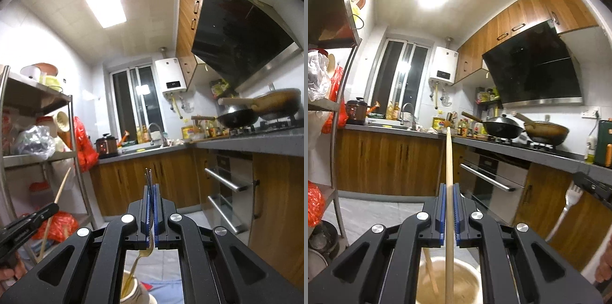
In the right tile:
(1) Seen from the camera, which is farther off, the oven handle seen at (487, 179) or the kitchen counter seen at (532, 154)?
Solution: Probably the oven handle.
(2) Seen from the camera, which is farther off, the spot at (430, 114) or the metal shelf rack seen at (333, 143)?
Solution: Probably the spot at (430, 114).
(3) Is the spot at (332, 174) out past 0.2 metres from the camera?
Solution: Yes
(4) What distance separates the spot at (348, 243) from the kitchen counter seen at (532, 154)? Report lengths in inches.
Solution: It's about 44.8 inches.
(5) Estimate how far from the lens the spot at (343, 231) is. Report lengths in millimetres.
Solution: Depth: 544 millimetres.
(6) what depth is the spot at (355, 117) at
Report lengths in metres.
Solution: It's about 1.153 metres away.
